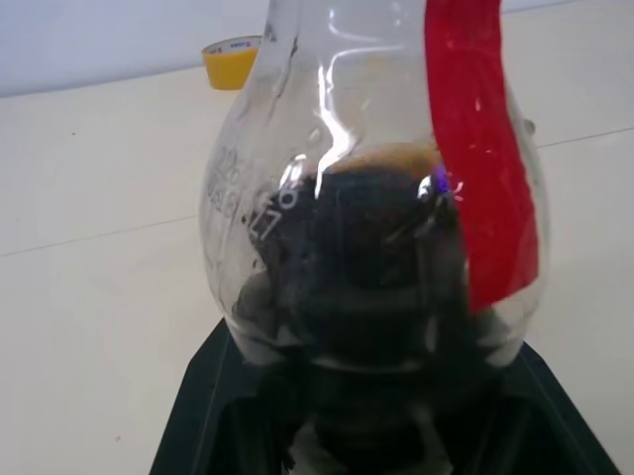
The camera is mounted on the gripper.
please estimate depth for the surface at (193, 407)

6.4 cm

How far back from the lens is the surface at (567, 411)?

6.5 cm

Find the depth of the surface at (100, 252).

23.5 cm

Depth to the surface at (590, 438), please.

6.1 cm

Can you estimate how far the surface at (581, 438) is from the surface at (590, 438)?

0.2 cm

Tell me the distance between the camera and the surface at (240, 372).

6.4 cm

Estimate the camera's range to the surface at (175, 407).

6.6 cm

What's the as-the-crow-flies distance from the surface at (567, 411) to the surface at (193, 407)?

6.2 cm

